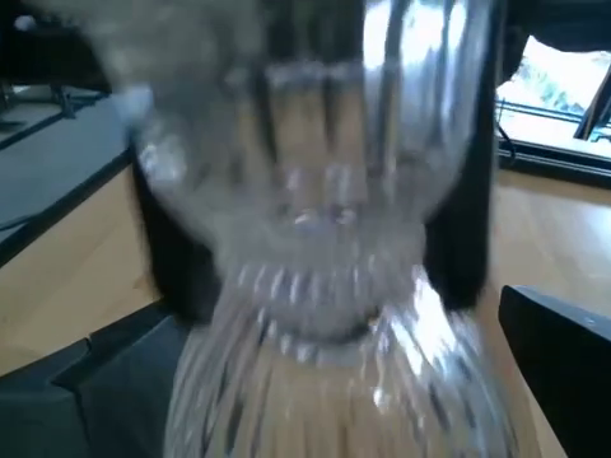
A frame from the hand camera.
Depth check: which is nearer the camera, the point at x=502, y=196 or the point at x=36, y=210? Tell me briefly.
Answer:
The point at x=36, y=210, I think.
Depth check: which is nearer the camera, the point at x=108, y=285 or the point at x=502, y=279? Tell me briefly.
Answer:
The point at x=108, y=285, I think.
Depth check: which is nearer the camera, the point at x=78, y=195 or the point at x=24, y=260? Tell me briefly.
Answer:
The point at x=24, y=260, I think.
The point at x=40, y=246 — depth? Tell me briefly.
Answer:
I'd say 13.6 inches.
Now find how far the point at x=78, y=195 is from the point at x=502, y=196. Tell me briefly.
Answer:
Close to 18.6 inches.
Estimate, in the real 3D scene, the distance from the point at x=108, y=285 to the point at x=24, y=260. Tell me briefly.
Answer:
approx 2.9 inches
